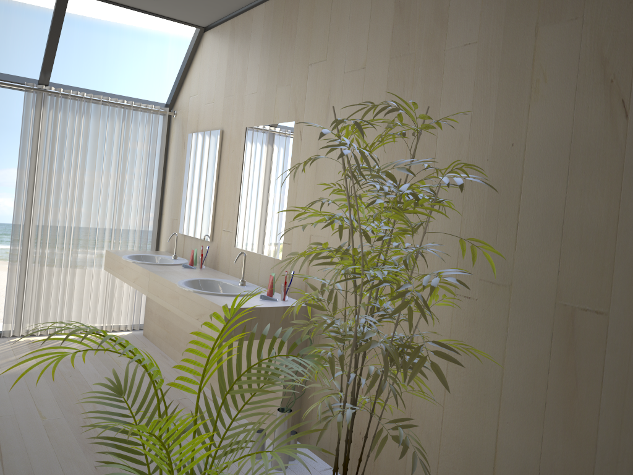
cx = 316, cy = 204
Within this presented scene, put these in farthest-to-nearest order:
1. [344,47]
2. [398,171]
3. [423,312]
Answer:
[344,47], [398,171], [423,312]

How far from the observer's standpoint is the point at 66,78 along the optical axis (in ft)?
45.4

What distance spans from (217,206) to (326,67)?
5.13ft

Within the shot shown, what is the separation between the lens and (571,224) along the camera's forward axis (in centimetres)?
187

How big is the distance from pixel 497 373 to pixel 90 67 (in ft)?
46.7

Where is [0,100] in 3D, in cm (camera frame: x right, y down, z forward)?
(-763, -252, 1323)

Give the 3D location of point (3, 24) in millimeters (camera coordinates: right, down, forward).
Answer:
(-7540, -4337, 13177)

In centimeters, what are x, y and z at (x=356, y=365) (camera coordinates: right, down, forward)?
(14, 56, 189)

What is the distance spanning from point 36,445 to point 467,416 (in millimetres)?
2132

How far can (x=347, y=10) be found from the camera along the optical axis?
3027 mm

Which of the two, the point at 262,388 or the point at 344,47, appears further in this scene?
the point at 344,47

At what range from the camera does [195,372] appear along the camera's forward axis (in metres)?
1.42

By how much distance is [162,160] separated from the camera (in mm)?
5075

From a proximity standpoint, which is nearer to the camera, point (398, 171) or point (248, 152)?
point (398, 171)

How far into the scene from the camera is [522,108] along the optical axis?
207 cm

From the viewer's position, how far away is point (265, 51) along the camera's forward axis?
3.77 m

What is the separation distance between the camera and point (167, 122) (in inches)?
200

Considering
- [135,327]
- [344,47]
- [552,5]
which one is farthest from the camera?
[135,327]

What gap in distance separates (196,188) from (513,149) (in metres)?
2.99

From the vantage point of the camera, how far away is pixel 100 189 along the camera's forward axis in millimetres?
4773

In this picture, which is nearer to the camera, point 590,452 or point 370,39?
point 590,452

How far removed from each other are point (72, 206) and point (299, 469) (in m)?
3.04

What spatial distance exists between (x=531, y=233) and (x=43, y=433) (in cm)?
265
